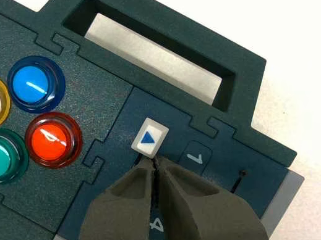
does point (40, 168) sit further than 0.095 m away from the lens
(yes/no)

Yes.

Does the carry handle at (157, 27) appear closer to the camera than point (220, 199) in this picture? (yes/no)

No.

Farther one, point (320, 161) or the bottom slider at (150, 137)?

point (320, 161)

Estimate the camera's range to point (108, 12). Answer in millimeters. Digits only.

153

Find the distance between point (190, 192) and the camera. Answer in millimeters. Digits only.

94

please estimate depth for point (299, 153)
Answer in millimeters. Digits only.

243

